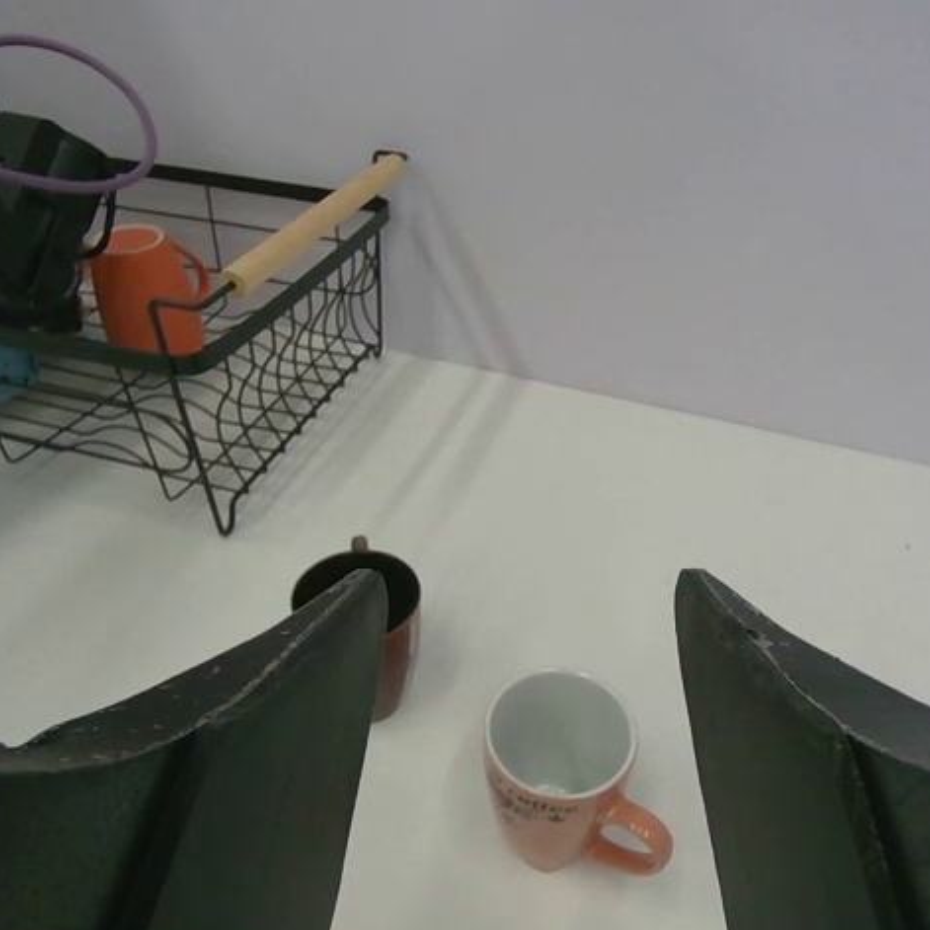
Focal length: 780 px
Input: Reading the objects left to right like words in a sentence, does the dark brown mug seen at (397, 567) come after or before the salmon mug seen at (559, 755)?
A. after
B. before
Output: B
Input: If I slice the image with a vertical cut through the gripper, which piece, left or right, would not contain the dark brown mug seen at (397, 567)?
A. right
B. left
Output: A
